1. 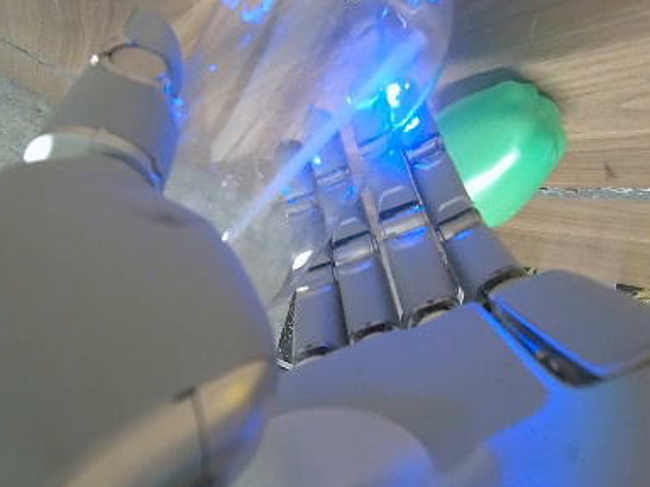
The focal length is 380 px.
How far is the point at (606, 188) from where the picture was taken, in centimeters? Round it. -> 25
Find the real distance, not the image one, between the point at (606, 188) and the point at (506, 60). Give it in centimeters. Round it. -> 14
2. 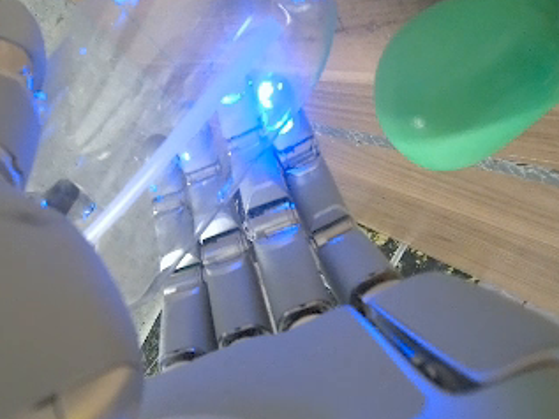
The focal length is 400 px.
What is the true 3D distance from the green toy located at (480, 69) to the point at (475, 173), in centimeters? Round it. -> 17
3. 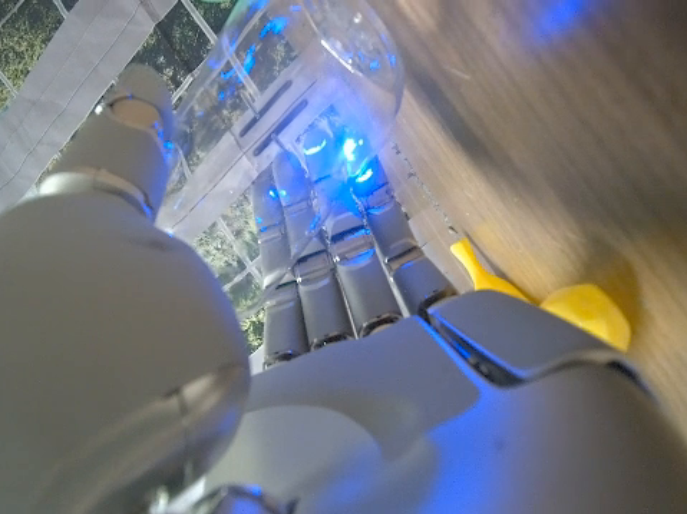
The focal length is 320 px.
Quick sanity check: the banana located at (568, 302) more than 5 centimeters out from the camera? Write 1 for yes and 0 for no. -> 1
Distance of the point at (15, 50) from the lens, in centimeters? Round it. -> 62
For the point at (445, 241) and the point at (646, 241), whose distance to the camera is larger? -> point at (445, 241)
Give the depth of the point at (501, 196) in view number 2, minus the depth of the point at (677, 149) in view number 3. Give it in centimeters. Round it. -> 26
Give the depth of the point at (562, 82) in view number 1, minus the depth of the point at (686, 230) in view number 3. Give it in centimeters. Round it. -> 10
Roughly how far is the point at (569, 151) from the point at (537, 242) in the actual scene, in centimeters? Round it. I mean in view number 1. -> 22
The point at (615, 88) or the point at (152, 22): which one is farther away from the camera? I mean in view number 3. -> point at (152, 22)
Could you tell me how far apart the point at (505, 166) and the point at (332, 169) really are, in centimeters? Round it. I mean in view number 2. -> 26
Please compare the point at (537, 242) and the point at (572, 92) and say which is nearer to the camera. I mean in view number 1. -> point at (572, 92)
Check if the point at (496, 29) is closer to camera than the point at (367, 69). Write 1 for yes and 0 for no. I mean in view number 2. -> 1
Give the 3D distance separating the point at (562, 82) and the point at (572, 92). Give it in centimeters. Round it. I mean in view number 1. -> 1
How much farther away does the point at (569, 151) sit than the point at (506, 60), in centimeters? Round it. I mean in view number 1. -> 5
